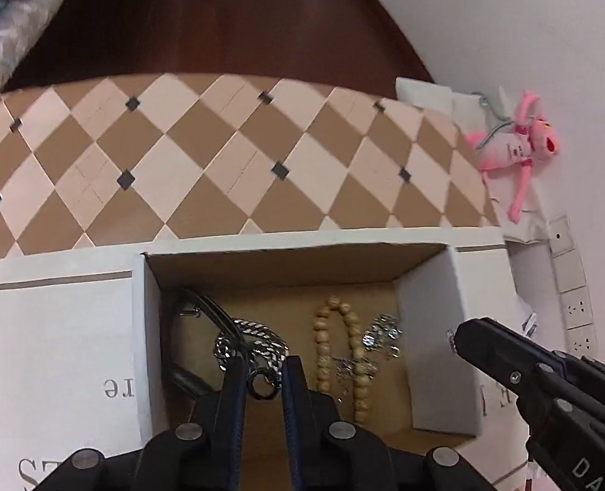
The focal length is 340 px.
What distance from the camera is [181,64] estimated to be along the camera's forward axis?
90.6 centimetres

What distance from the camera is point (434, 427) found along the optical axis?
0.654 ft

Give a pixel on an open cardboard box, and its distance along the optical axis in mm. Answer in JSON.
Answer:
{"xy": [431, 356], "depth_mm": 212}

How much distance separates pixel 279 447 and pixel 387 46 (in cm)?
152.1

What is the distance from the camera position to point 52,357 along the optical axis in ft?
0.555

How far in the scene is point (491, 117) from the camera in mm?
779

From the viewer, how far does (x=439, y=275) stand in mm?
208

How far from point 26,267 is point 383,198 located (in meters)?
0.295

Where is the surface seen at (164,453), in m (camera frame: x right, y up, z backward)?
(-0.031, -0.048, -0.062)

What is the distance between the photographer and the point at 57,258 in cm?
19.4

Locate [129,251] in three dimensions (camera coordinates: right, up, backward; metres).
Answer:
(-0.119, -0.002, -0.213)

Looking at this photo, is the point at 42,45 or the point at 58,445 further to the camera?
the point at 42,45

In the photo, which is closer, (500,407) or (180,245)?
(180,245)

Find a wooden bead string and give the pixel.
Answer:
(344, 343)

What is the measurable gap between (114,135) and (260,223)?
0.148 m

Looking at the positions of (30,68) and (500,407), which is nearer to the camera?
(500,407)

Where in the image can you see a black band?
(185, 377)

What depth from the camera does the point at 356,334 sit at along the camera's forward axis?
0.742 ft

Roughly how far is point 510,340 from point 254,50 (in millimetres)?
1163

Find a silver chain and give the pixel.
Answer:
(259, 337)

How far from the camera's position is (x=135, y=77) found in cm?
27.2

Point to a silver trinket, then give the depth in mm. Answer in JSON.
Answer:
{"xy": [381, 335], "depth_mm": 239}

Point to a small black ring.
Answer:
(262, 382)
